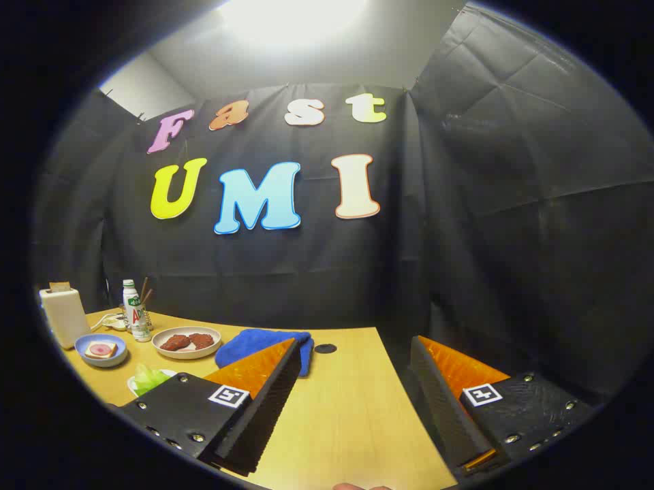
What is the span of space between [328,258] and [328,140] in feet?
1.387

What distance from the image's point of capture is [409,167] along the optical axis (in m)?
0.560

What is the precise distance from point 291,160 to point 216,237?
1.242ft

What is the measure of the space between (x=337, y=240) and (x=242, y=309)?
0.398m

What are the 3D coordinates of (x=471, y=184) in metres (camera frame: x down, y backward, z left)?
(-0.190, -0.480, -0.371)

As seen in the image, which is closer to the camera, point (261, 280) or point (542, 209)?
point (542, 209)

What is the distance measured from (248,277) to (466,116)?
80.3 centimetres

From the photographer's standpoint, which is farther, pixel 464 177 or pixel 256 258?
pixel 256 258

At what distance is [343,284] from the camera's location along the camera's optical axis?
25.19 inches

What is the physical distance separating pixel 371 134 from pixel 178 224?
76.4 centimetres

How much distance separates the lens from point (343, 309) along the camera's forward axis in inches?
24.93

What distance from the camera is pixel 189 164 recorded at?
0.738 m

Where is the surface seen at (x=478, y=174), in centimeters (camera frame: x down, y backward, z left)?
(-21.8, -45.3, -38.1)

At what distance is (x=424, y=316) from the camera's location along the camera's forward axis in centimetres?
63.3

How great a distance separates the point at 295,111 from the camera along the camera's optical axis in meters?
0.628

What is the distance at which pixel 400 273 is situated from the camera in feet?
2.139

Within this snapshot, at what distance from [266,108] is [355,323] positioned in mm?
919

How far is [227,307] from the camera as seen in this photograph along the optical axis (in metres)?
0.667

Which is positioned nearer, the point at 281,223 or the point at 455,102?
the point at 455,102

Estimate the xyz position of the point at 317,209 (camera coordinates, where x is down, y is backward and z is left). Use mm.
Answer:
(-120, -664, 31)

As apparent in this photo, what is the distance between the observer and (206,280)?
2.241ft
